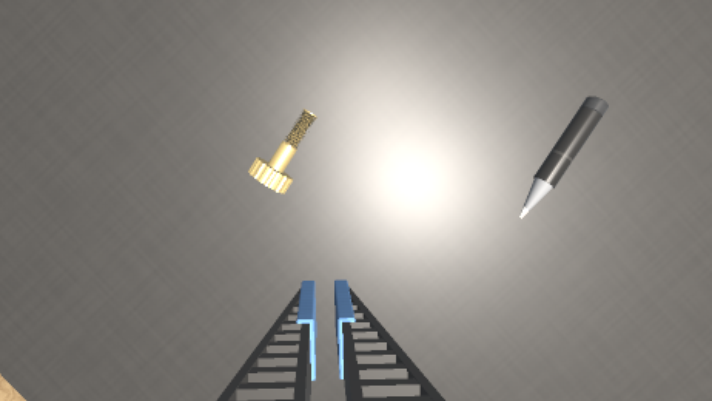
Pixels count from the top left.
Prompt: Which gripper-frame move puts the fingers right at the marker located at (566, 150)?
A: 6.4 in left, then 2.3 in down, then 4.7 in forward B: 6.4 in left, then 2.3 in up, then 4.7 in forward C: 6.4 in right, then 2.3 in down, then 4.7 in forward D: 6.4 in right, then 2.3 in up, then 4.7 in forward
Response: D

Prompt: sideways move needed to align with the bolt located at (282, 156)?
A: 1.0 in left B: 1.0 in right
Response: A

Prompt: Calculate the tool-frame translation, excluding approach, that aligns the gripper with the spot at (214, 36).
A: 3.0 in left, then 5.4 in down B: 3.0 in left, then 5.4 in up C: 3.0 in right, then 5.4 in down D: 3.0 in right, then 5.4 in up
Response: B

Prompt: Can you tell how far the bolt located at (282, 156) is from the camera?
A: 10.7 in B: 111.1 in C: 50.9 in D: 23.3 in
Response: A

